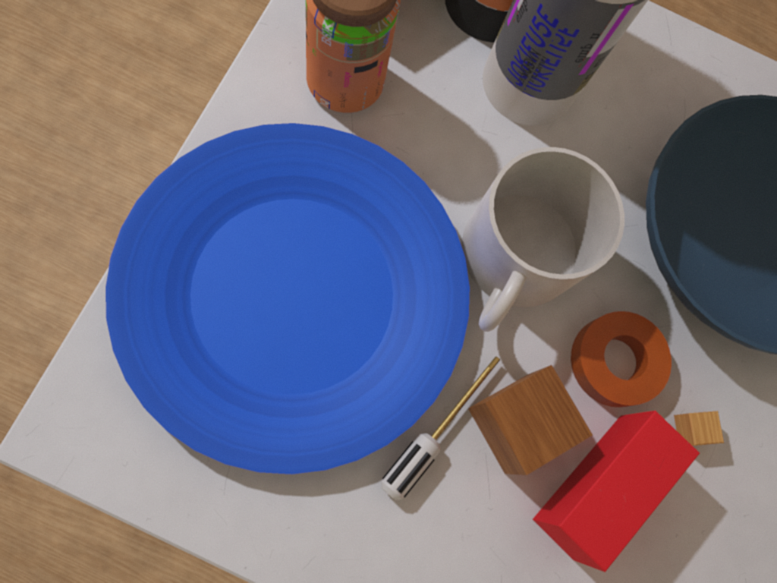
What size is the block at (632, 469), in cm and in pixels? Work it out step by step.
Actual size ≈ 10.5 cm
Endpoints: (564, 550), (670, 425)
Apparent size = √((670 − 564)² + (550 − 425)²) = 164 px
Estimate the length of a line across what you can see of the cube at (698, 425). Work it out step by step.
Actual size ≈ 2.1 cm
Endpoints: (697, 412), (700, 444)
Apparent size = √((700 − 697)² + (444 − 412)²) = 32 px
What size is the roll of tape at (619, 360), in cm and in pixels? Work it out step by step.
Actual size ≈ 7.0 cm
Endpoints: (577, 382), (665, 338)
Apparent size = √((665 − 577)² + (382 − 338)²) = 98 px
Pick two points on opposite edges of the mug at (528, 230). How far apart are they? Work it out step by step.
Actual size ≈ 11.5 cm
Endpoints: (468, 271), (609, 178)
Apparent size = √((609 − 468)² + (271 − 178)²) = 169 px
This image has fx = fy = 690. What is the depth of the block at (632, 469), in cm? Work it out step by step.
Distance = focal length × actual size / apparent size = 690 × 10.5 / 164 = 44.2 cm
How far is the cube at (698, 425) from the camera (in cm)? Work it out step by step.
Distance = focal length × actual size / apparent size = 690 × 2.1 / 32 = 45.3 cm
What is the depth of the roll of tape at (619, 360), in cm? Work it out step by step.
Distance = focal length × actual size / apparent size = 690 × 7.0 / 98 = 49.3 cm
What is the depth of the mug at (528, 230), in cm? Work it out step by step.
Distance = focal length × actual size / apparent size = 690 × 11.5 / 169 = 47.0 cm
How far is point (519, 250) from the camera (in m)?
0.513
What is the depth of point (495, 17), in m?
0.526
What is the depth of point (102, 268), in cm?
136.5
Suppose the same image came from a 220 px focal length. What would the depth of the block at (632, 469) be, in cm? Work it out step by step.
Distance = focal length × actual size / apparent size = 220 × 10.5 / 164 = 14.1 cm
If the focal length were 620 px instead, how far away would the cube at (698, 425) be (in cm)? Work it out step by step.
Distance = focal length × actual size / apparent size = 620 × 2.1 / 32 = 40.7 cm
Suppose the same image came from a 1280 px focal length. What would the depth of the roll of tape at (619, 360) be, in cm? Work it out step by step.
Distance = focal length × actual size / apparent size = 1280 × 7.0 / 98 = 91.4 cm
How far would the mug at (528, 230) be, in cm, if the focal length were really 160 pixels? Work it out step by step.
Distance = focal length × actual size / apparent size = 160 × 11.5 / 169 = 10.9 cm
